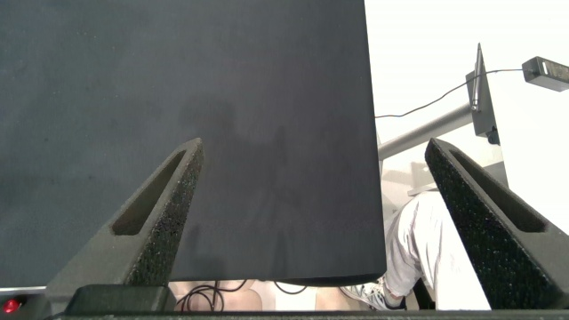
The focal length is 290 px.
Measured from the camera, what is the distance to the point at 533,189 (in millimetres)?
556

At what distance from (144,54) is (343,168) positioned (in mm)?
300

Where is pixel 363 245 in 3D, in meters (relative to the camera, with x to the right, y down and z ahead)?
(0.101, 0.116, 0.392)

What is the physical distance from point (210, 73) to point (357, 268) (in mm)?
324

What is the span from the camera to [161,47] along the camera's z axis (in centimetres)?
36.7

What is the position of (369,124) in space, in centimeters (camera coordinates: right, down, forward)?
(12.5, -5.6, 44.7)

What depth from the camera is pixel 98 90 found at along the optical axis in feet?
1.080

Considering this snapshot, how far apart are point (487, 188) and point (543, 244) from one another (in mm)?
25

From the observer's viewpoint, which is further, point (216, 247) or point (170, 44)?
point (170, 44)

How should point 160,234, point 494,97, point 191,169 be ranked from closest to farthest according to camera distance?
point 160,234 → point 191,169 → point 494,97

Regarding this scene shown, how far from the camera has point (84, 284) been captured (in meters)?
0.061

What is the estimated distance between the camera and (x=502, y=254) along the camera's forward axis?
78mm

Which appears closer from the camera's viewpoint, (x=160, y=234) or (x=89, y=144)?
(x=160, y=234)

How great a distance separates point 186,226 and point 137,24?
26.2 cm

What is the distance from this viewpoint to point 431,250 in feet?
2.339

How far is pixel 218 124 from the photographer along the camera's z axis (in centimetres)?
36.6

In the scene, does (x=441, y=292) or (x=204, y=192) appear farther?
(x=441, y=292)

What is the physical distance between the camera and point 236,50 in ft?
1.317

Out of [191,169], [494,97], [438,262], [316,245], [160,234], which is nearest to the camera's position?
[160,234]

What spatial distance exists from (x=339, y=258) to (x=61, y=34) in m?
0.431

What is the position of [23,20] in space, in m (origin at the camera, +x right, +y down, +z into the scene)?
(-0.297, -0.158, 0.323)

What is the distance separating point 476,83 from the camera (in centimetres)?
64.4

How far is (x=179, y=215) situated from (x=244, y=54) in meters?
0.350
